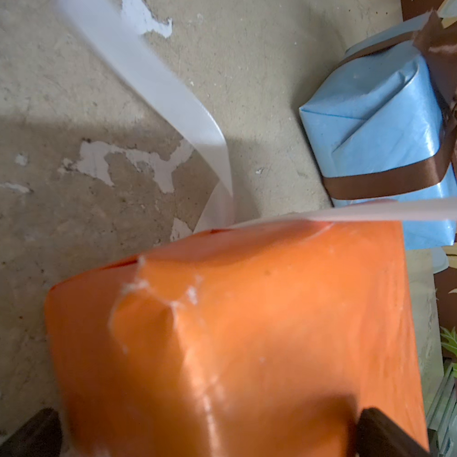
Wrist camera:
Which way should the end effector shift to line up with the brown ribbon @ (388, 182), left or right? Right.
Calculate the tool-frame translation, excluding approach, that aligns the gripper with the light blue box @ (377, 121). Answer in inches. Right: 4.3 in, up: 2.8 in.
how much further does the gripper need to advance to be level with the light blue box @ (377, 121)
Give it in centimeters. Roughly 15.5 cm.
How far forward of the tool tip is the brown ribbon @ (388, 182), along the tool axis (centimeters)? Roughly 15.9 cm.
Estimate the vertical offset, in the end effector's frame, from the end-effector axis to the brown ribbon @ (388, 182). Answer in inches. Up: 1.2 in.
